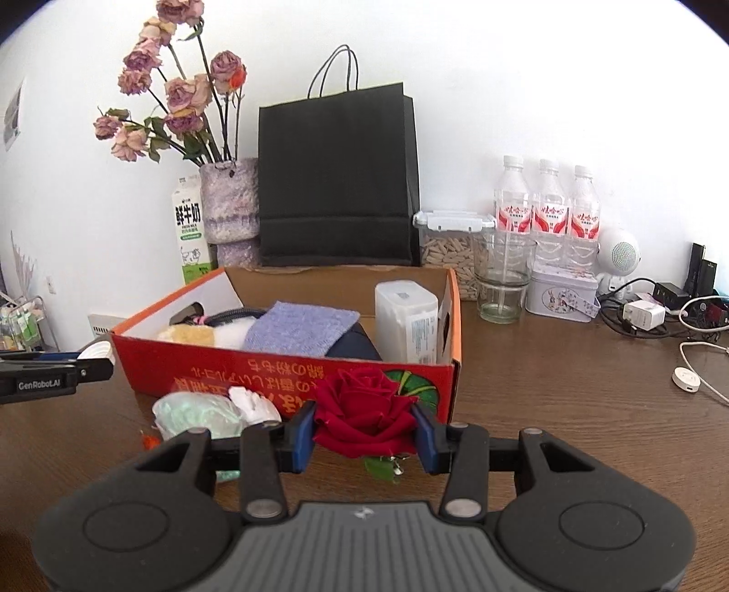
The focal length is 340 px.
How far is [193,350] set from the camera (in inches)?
9.74

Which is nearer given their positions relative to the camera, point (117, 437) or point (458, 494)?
point (458, 494)

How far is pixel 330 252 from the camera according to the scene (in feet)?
1.716

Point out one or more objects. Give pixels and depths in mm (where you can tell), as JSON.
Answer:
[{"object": "tin", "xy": [563, 298], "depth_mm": 419}, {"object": "white pack", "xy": [403, 321], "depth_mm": 274}, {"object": "crumpled plastic bag", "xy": [201, 412], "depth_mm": 193}, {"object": "glass", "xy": [501, 282]}]

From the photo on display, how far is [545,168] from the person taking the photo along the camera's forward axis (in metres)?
0.442

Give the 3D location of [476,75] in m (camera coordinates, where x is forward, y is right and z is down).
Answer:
(0.429, 0.187, -0.426)

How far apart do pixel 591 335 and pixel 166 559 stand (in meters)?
0.476

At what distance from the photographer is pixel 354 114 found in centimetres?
42.4

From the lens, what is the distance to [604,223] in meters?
0.465

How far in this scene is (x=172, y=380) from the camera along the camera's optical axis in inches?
10.76

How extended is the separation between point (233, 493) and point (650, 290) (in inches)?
28.18

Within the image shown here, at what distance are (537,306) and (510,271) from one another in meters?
0.091

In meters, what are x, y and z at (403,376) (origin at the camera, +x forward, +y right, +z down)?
(0.216, 0.024, 0.031)

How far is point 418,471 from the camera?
217mm

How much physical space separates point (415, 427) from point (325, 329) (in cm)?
19.3

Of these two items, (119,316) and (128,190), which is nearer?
(128,190)

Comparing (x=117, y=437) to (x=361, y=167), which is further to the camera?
(x=361, y=167)

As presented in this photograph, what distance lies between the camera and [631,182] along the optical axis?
419mm
